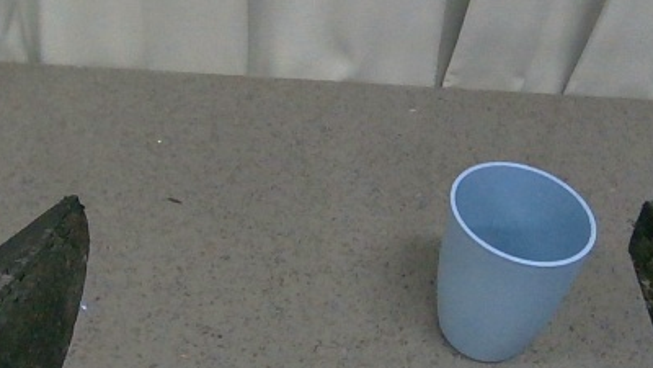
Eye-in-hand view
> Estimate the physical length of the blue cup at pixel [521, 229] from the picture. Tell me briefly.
close to 117 millimetres
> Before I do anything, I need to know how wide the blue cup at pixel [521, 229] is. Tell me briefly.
I'd say 71 millimetres.
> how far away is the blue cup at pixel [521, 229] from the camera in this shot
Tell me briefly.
Maybe 401 millimetres.
